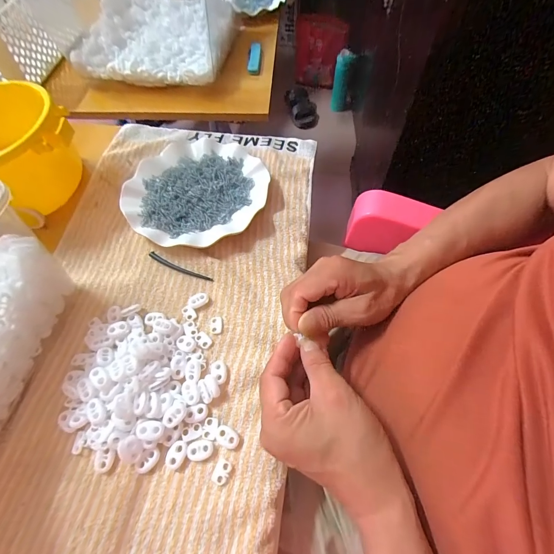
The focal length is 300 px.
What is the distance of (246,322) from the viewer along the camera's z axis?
321 mm

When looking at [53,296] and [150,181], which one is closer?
[53,296]

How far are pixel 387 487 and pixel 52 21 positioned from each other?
92.2 cm

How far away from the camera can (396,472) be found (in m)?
0.20

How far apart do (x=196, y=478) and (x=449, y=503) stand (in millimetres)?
193

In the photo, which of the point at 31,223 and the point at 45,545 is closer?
the point at 45,545

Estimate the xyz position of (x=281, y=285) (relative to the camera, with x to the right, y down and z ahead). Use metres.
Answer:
(0.005, 0.010, 0.343)

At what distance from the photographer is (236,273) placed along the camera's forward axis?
354mm

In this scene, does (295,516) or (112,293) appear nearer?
(295,516)

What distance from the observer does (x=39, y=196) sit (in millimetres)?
372

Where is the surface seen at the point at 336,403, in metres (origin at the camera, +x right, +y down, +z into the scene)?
(0.041, 0.088, 0.211)

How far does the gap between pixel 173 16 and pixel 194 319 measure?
59.5cm

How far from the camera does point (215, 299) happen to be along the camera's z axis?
1.122ft

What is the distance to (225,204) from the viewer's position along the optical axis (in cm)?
39.5

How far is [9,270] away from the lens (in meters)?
0.27

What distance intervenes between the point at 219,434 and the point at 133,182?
327mm

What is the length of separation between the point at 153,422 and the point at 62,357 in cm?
13.0

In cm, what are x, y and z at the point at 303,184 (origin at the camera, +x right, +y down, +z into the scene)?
(3.8, -13.0, 42.3)

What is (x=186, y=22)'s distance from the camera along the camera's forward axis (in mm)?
556

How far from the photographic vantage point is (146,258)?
1.216 ft

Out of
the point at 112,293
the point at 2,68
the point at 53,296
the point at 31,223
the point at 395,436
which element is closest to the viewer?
the point at 395,436

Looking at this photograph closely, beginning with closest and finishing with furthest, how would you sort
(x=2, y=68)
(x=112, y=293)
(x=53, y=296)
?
(x=53, y=296)
(x=112, y=293)
(x=2, y=68)

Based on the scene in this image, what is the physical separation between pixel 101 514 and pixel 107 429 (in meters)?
0.06
